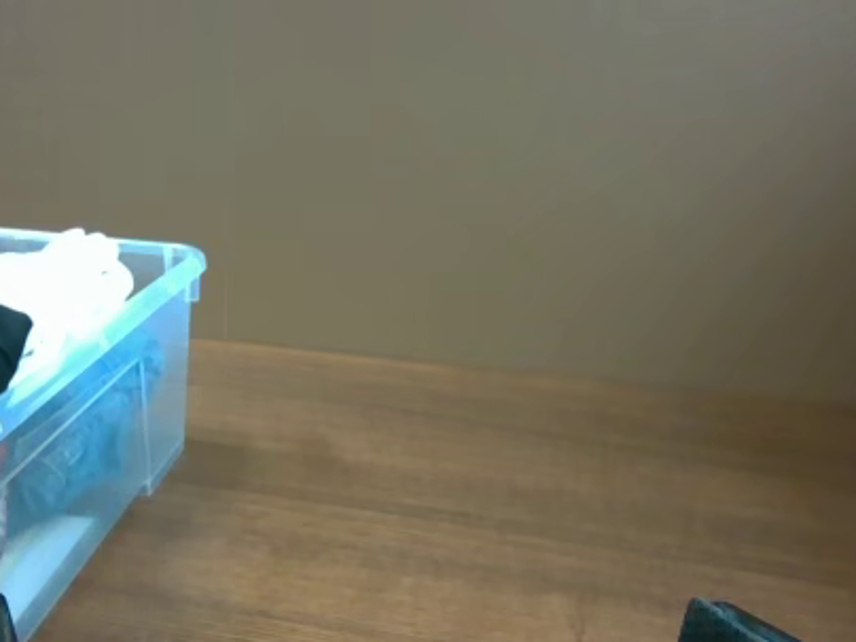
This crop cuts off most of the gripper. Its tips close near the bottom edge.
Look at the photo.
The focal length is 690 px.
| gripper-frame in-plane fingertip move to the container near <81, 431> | left 139 millimetres; down 90 millimetres |
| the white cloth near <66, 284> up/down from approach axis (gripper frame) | down 45 millimetres |
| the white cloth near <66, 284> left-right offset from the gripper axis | left 176 millimetres |
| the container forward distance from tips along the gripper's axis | 220 millimetres |
